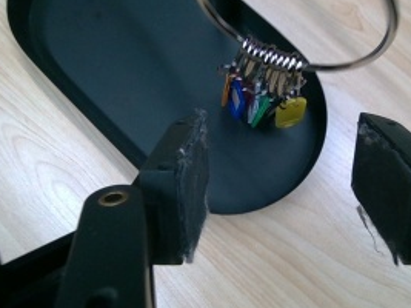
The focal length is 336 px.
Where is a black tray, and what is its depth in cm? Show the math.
Location: (82, 36)
Edge pixels: (103, 134), (208, 21)
Apparent size = √((208 − 103)² + (134 − 21)²) = 154 px
Physical size ≈ 13.5 cm
Distance = focal length × physical size ÷ apparent size = 336 × 13.5 ÷ 154 = 29.5 cm
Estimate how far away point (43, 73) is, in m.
0.278
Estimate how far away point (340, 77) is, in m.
0.305
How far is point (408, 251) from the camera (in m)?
0.075
